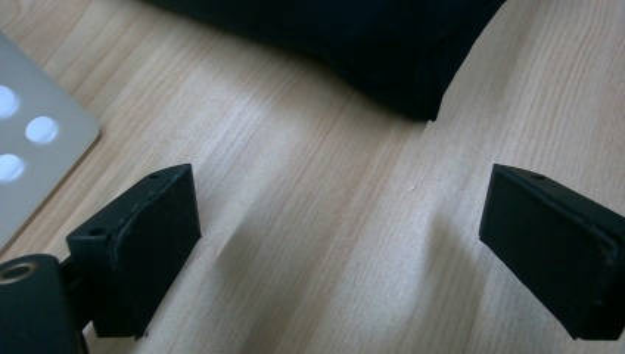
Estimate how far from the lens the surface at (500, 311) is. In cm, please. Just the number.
10.1
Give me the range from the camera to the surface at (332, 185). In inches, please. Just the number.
4.7
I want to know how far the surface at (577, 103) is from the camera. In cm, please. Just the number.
12.9
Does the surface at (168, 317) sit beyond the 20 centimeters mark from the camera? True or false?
False
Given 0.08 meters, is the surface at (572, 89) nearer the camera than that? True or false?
False
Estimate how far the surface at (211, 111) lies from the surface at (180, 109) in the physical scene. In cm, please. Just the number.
1.3
